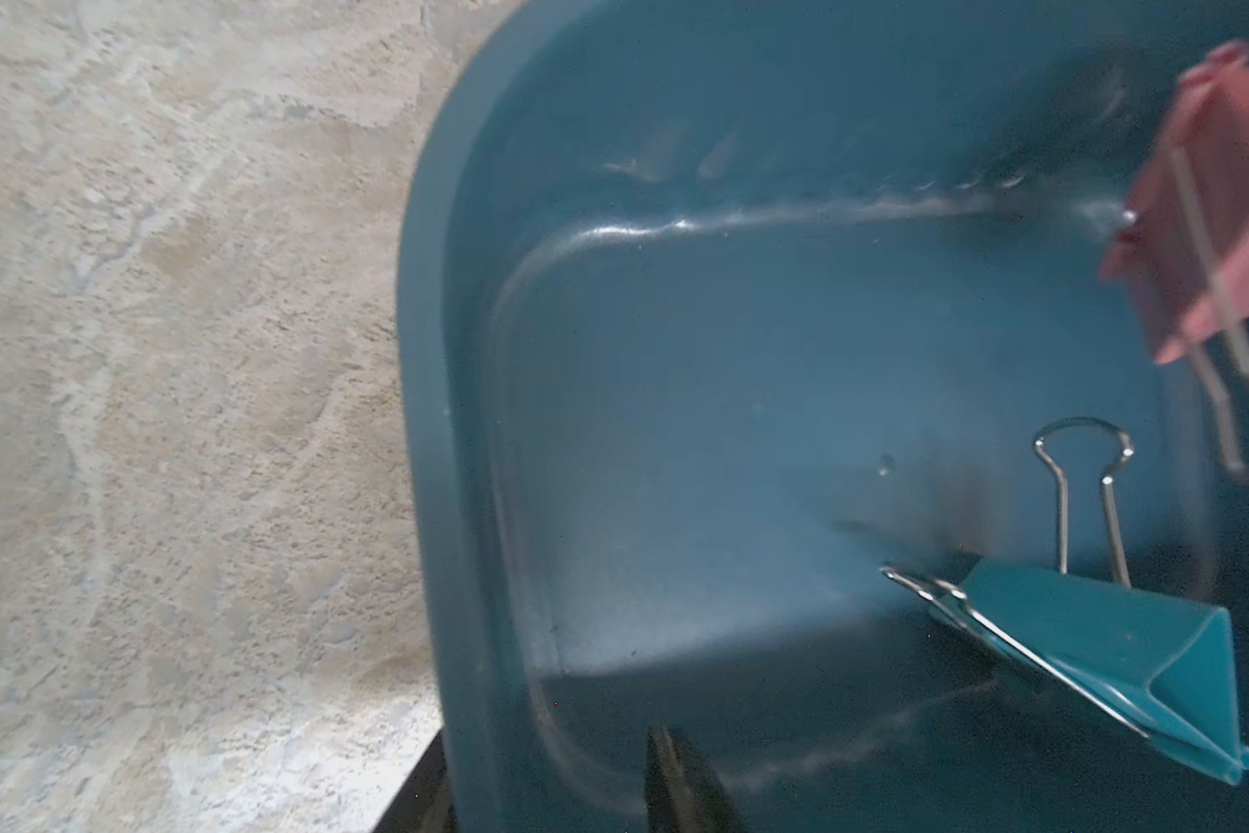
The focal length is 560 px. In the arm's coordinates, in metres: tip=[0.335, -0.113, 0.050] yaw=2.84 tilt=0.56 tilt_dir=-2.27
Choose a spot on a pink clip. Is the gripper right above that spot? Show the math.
Pink clip: at (1228, 121)
Spot straight below the gripper: (548, 667)
Offset right in the image ≈ 0.121 m
Offset up in the image ≈ 0.102 m
Image right, in the arm's axes = (cos(yaw), sin(yaw)) = (cos(2.84), sin(2.84)) = (-0.955, 0.297)
Image up, in the arm's axes = (-sin(yaw), cos(yaw)) = (-0.297, -0.955)
Move = offset right × image right + offset up × image up = 0.121 × (-0.955, 0.297) + 0.102 × (-0.297, -0.955) = (-0.146, -0.061) m
Target = tip + move = (0.335, -0.113) + (-0.146, -0.061) = (0.189, -0.174) m
Length of the move = √((-0.146)² + (-0.061)²) = 0.158 m
Lined up (within 0.02 m)? 0.158 ≥ 0.02, so no
